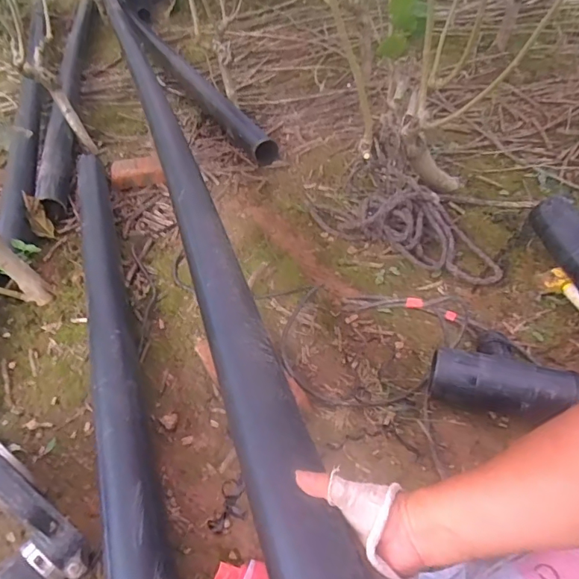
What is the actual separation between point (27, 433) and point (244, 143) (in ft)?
3.719

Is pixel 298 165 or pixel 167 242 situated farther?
pixel 298 165

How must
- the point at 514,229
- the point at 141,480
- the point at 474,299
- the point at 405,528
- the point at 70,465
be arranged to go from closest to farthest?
the point at 405,528 < the point at 141,480 < the point at 70,465 < the point at 474,299 < the point at 514,229

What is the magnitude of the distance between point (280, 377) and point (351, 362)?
31.7cm

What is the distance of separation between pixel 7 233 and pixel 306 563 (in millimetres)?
1205

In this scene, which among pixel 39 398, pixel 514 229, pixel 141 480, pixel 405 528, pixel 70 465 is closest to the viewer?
pixel 405 528

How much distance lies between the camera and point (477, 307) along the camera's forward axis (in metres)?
1.019

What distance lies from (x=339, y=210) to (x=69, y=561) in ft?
3.222

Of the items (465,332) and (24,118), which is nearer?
(465,332)

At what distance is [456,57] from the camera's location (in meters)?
2.169

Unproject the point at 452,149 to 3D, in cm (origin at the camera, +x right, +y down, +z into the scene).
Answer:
(53.9, -46.2, 153.7)

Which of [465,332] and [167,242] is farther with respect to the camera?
[167,242]

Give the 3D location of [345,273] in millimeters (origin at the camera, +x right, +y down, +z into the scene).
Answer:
(132, -37, 1086)

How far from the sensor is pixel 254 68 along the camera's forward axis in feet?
7.213

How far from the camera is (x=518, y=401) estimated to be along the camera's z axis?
0.739 metres

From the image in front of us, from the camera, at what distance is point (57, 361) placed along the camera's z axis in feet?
3.291

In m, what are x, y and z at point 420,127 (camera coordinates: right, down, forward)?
(0.305, -0.378, 1.083)

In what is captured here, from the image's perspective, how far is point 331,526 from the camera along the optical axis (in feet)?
1.449

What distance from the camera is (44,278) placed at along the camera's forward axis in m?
1.176

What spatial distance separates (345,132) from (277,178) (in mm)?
364

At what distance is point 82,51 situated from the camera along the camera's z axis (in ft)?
7.662

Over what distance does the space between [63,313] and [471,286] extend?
95.0 centimetres

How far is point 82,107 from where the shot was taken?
2.073 m
